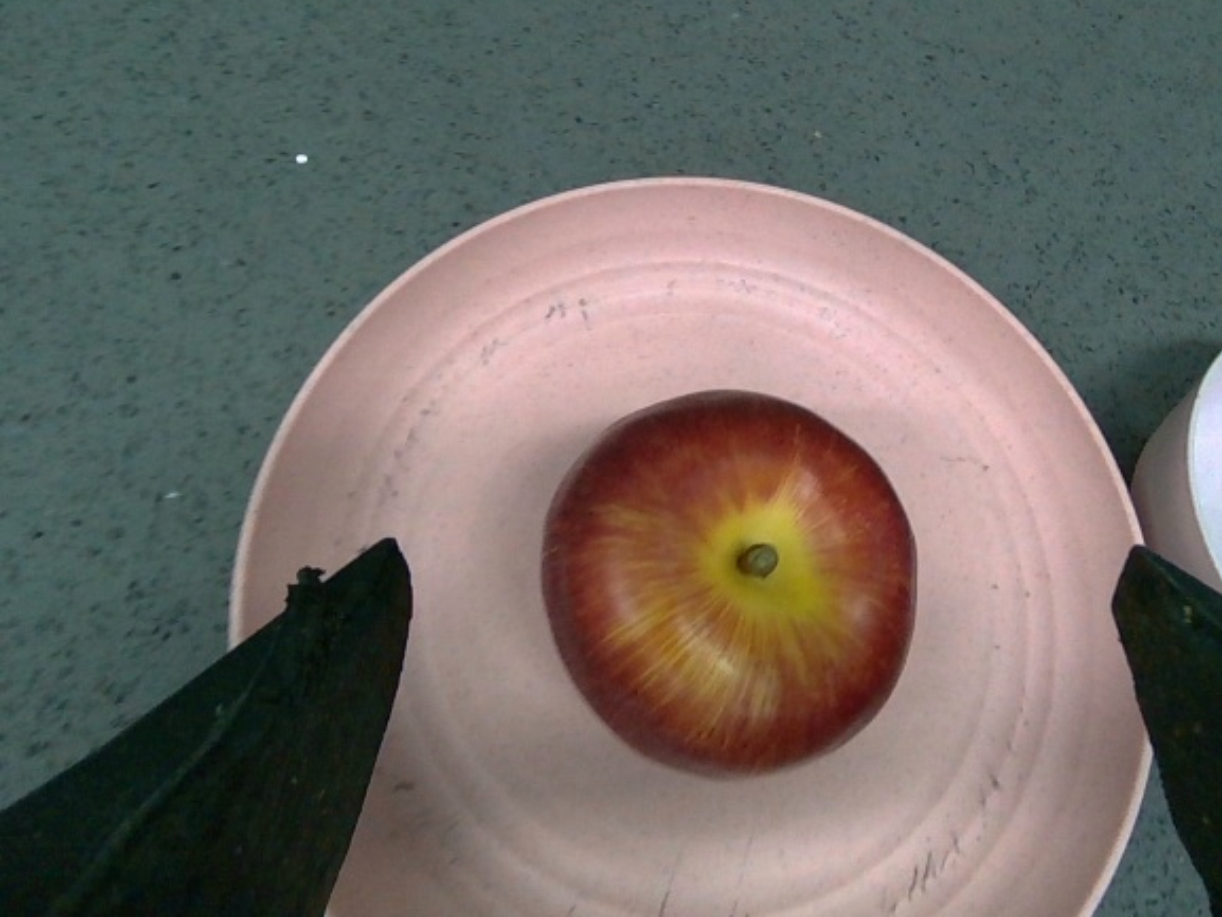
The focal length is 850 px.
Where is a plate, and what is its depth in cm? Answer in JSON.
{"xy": [596, 303], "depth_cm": 24.4}
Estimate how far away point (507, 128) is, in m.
0.281
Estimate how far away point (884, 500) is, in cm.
16.5
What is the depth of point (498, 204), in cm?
26.8
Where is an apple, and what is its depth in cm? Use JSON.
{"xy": [731, 558], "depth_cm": 15.4}
